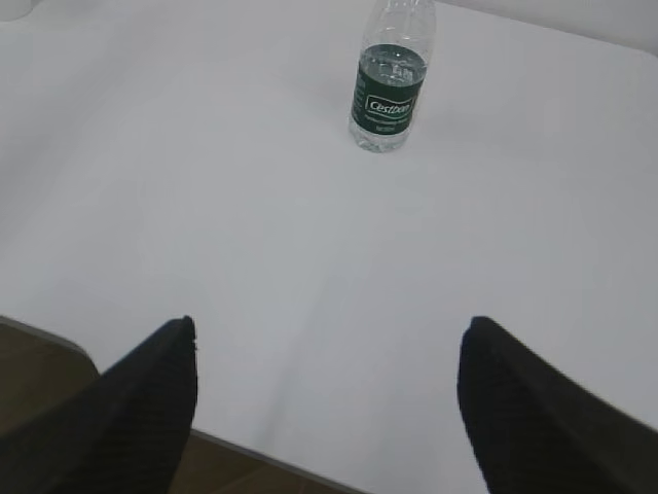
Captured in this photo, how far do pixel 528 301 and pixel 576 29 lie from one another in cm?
43.7

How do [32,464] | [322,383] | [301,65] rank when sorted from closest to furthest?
[32,464]
[322,383]
[301,65]

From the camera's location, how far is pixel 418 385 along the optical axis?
0.348m

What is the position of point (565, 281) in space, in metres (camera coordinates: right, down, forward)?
(0.190, 0.043, 0.412)

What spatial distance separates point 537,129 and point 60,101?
0.473m

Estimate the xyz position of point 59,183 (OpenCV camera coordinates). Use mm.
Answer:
(-228, -38, 425)

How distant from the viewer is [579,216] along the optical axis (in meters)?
0.456

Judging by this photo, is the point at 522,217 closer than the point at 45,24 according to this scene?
Yes

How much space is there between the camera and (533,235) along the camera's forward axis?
438 millimetres

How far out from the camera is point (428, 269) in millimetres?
407

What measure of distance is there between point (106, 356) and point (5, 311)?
0.269 ft

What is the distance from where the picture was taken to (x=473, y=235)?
0.432 meters

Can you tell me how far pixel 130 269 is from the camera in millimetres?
382

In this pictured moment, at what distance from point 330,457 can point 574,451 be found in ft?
0.876

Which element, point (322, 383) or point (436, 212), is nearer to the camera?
point (322, 383)

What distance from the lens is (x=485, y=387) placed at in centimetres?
10.5

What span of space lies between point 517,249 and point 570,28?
39.0 centimetres

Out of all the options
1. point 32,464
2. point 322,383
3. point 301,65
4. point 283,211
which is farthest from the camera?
point 301,65

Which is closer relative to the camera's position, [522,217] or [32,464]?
[32,464]

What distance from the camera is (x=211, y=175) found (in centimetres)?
44.6

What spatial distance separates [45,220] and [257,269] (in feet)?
0.565

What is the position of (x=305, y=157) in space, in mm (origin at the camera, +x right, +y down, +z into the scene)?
(-24, -66, 470)

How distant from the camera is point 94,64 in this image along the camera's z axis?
0.520 meters
